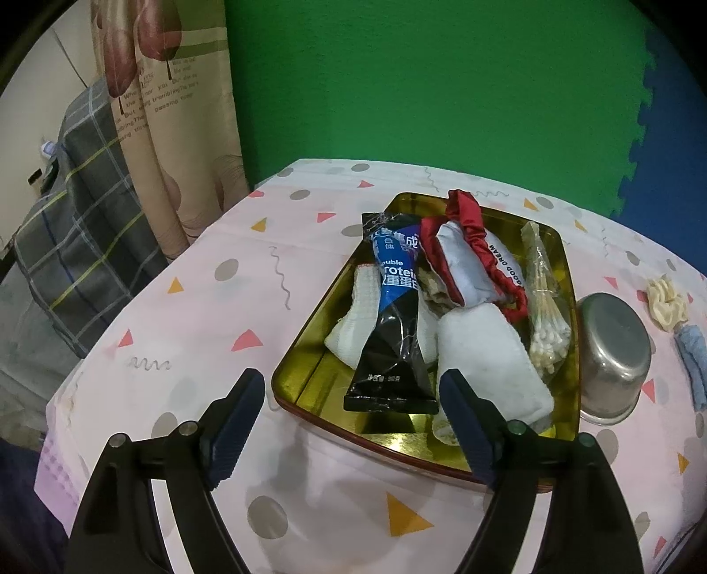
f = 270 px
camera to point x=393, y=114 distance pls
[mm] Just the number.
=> 381
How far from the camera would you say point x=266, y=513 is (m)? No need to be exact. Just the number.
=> 0.13
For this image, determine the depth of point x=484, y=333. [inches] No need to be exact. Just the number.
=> 6
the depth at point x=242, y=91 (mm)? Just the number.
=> 439
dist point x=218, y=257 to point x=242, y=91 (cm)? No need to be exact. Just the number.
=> 44
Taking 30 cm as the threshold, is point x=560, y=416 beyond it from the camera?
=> no
